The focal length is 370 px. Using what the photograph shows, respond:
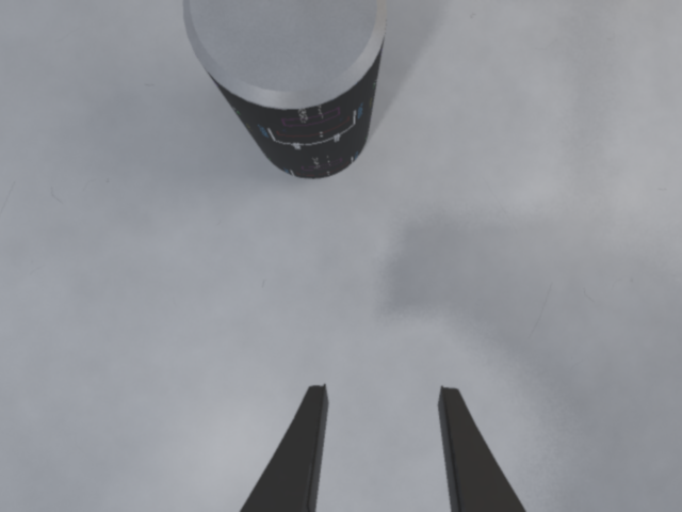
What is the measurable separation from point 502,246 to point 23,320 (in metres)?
0.305

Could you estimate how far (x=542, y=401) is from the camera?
0.231m

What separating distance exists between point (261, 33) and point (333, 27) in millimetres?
25

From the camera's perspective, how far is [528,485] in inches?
9.01

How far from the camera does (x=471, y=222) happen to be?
237 millimetres

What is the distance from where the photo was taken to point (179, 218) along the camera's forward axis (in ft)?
0.789

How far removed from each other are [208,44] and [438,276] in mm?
175

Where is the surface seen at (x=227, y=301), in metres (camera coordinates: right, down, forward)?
(-0.070, 0.028, 0.238)

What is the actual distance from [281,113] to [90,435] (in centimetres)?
23.0

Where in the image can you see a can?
(294, 74)

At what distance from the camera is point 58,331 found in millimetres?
239

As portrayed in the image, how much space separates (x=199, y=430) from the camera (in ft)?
0.769

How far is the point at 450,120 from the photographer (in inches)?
9.45

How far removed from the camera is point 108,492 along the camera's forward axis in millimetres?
234

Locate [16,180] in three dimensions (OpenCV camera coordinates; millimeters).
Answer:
(-200, -47, 243)
